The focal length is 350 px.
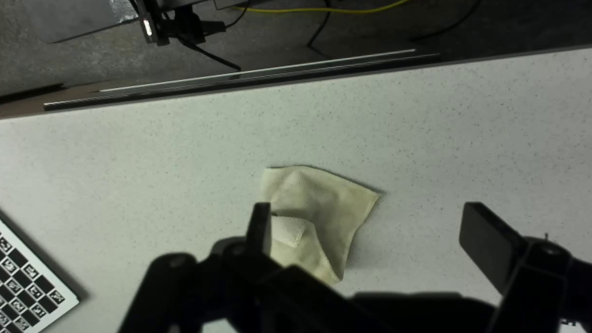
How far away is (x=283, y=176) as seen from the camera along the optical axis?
442 millimetres

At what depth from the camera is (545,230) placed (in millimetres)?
431

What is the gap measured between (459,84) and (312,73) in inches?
6.31

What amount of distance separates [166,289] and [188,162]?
38.8 cm

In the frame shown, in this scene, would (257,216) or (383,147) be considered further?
(383,147)

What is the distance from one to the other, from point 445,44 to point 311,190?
90.3 cm

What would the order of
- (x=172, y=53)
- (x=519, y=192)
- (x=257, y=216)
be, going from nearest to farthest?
1. (x=257, y=216)
2. (x=519, y=192)
3. (x=172, y=53)

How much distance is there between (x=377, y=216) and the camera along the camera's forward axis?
1.503ft

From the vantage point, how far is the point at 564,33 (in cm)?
105.1

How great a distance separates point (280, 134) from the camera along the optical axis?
428mm

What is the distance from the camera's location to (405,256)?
18.80 inches

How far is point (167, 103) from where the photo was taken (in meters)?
0.433

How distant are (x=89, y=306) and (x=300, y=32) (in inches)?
37.07

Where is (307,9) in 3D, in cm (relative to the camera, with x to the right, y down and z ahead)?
(3.5, -49.2, 111.3)

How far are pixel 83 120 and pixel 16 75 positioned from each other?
4.020 ft

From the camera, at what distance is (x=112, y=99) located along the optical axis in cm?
46.3

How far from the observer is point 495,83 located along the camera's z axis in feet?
1.207

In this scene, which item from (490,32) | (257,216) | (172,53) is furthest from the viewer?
(172,53)

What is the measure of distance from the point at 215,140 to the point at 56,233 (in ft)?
1.090

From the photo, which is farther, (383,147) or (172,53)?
(172,53)

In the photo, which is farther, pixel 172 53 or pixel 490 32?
pixel 172 53

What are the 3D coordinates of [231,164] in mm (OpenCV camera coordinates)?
(-84, -3, 457)

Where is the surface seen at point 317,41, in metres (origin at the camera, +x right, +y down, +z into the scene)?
(0.071, -0.407, 1.152)
